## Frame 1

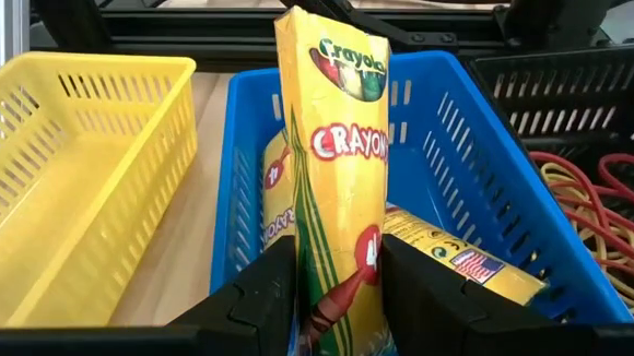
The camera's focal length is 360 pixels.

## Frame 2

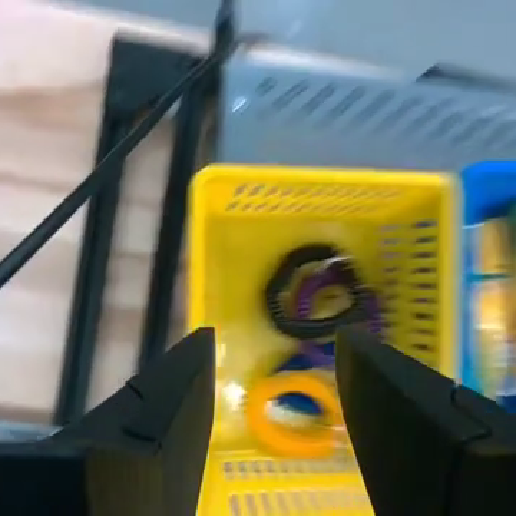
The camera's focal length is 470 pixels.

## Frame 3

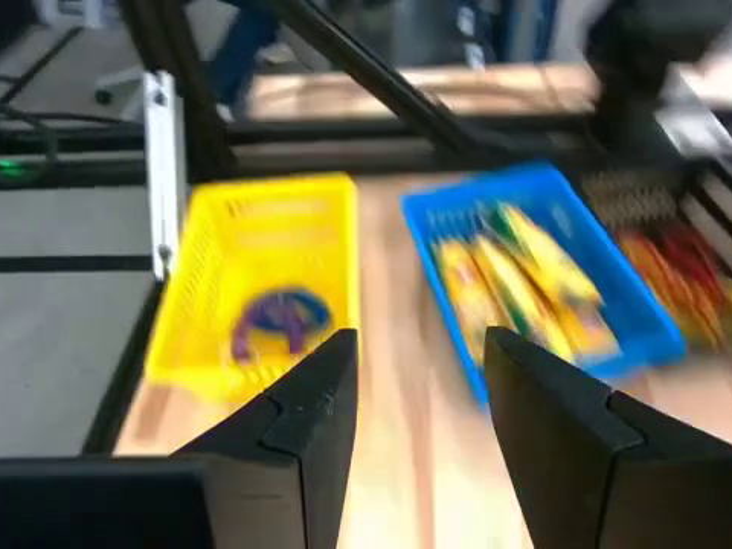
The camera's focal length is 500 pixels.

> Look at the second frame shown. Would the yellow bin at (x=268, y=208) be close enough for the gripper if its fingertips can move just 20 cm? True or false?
True.
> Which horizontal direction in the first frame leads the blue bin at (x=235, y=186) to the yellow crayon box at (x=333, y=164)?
Right.
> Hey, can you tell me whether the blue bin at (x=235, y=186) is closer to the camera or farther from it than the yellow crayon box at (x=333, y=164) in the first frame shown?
Farther.
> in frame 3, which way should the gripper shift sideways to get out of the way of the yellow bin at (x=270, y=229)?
Right.
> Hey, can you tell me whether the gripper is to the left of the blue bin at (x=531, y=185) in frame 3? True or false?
True.
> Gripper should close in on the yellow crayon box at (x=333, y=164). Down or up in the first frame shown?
Up.
